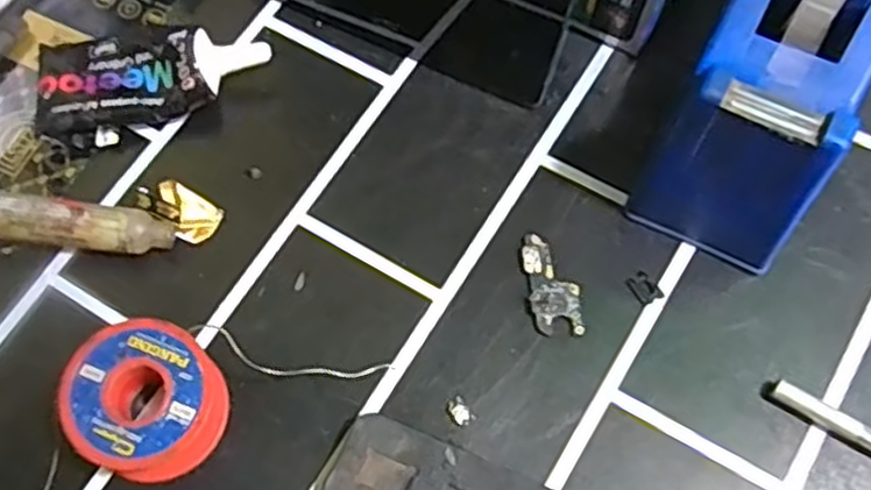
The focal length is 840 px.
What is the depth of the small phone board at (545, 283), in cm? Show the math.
Endpoints: (533, 232), (550, 335)
Actual span ≈ 4.1 cm
Apparent span = √((550 - 533)² + (335 - 232)²) = 104 px
Distance from the camera = focal length · actual span / apparent span = 840 · 4.1 / 104 = 33.1 cm
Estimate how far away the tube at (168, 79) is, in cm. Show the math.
Endpoints: (36, 90), (272, 60)
Actual span ≈ 10.2 cm
Apparent span = √((272 - 36)² + (90 - 60)²) = 238 px
Distance from the camera = focal length · actual span / apparent span = 840 · 10.2 / 238 = 36.0 cm
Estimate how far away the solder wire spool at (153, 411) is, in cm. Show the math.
Endpoints: (56, 401), (230, 401)
Actual span ≈ 6.4 cm
Apparent span = 230 - 56 = 174 px
Distance from the camera = focal length · actual span / apparent span = 840 · 6.4 / 174 = 30.9 cm
